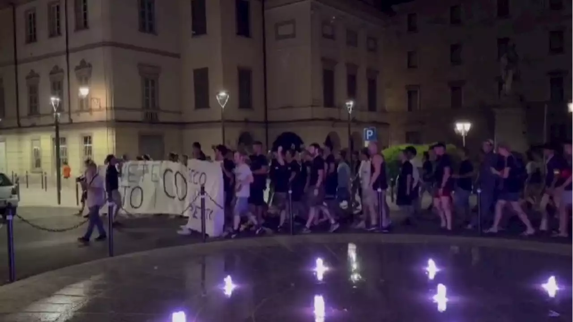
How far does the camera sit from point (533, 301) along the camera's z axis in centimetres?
782

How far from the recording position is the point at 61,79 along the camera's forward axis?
1410 inches

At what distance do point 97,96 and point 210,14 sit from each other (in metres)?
8.34

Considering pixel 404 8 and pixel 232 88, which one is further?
pixel 404 8

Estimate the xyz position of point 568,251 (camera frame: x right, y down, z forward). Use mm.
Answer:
(5214, 1681, 11242)

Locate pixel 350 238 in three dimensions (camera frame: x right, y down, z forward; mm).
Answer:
(1412, 1704, 13445)

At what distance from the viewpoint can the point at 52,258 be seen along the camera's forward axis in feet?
38.1

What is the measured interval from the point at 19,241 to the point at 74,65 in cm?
2295

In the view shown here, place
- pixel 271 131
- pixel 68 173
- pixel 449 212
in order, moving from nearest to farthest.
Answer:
1. pixel 449 212
2. pixel 68 173
3. pixel 271 131

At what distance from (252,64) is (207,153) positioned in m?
6.33

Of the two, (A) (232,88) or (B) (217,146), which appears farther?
(A) (232,88)

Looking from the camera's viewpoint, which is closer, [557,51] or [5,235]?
[5,235]

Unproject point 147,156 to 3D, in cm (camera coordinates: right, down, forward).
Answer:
(-467, -14, 2050)

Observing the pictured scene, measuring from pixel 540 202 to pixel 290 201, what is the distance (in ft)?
20.6

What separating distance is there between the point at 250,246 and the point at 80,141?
24.5 m

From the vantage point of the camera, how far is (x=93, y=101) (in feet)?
111

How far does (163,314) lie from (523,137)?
21872mm

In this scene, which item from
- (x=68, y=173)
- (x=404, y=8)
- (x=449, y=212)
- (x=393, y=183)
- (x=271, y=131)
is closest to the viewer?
(x=449, y=212)

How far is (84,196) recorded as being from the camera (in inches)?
698

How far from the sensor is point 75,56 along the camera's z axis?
34.6 metres

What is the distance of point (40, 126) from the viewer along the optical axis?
37.2 metres

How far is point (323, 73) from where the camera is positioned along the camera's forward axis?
124ft

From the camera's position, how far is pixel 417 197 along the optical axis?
14828 millimetres
